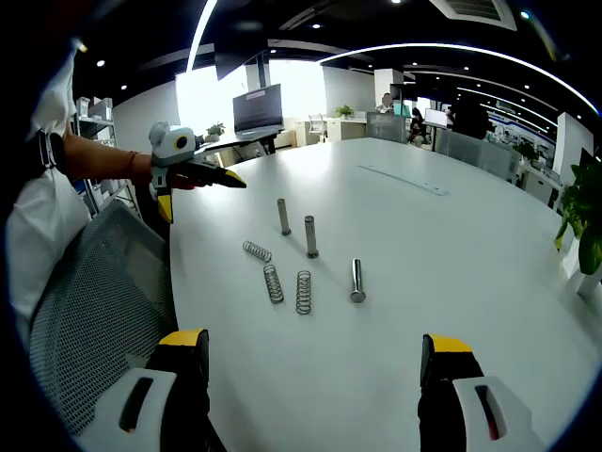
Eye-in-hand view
What's the distance to the surface at (177, 251) from the camera position? 30.3 centimeters
How far does the camera sit from the surface at (403, 229)? 30.6 centimeters
Estimate the distance from the camera to the surface at (290, 373). 14.8 centimeters
